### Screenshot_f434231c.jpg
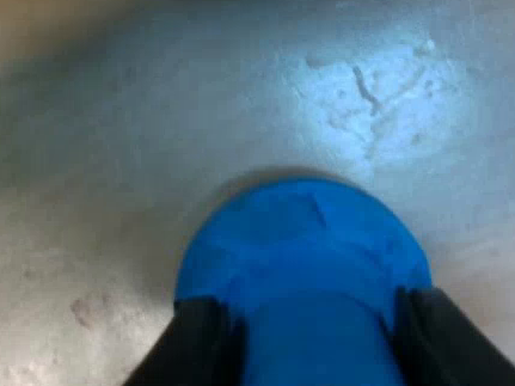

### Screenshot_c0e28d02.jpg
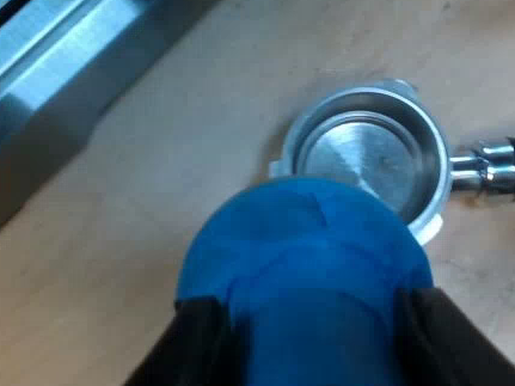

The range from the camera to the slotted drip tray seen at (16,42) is 23.4 cm.
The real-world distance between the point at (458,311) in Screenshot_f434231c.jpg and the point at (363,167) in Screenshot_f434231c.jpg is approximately 5.0 cm.
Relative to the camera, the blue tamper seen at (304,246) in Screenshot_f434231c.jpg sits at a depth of 12.6 cm.
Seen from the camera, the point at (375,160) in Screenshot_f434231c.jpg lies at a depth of 14.9 cm.
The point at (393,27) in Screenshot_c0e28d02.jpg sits 30.5 cm from the camera.
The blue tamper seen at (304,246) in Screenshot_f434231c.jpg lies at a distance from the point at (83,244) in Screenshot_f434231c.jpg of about 4.9 cm.
